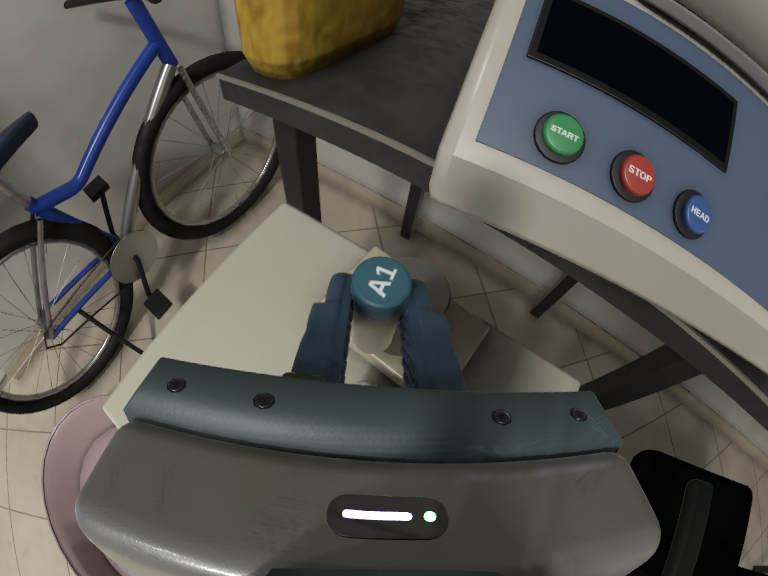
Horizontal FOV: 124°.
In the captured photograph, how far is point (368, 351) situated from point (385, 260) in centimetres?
6.0

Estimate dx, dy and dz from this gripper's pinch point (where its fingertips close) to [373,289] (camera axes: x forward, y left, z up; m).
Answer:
(-0.029, 0.001, 0.003)

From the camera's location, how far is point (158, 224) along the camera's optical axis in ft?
2.626

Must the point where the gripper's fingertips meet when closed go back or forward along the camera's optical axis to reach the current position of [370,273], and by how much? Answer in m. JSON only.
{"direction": "back", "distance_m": 0.026}

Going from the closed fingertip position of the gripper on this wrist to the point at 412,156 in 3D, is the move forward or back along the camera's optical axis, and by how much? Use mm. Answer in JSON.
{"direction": "forward", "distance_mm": 59}

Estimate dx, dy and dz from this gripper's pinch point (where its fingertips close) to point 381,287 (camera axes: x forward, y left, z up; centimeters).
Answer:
(-2.9, -0.2, 0.4)

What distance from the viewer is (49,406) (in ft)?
2.105

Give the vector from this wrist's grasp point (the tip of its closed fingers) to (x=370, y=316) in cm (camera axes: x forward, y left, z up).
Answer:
(-2.4, 0.2, -0.8)

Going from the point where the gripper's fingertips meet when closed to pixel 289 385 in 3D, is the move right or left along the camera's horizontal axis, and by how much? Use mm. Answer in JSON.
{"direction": "left", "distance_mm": 17}

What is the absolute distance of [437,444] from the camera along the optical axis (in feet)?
0.207

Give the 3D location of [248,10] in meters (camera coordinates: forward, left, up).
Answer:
(0.196, 0.102, 0.209)

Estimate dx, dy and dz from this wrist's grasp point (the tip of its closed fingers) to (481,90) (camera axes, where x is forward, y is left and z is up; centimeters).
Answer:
(-2.4, -4.7, 9.3)

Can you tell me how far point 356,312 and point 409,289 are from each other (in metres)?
0.027

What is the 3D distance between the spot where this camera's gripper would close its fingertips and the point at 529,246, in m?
0.122

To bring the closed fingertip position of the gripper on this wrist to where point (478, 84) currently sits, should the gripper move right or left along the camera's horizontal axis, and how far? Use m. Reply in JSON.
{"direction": "right", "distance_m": 0.046}

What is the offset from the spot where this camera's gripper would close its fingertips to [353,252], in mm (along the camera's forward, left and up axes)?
(157, 25, 36)

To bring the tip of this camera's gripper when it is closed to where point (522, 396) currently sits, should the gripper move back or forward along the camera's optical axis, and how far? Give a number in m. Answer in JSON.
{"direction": "back", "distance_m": 0.087}

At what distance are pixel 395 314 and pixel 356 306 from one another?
0.052ft

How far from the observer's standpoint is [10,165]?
1.657 ft

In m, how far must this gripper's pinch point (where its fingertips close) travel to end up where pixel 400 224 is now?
1.036
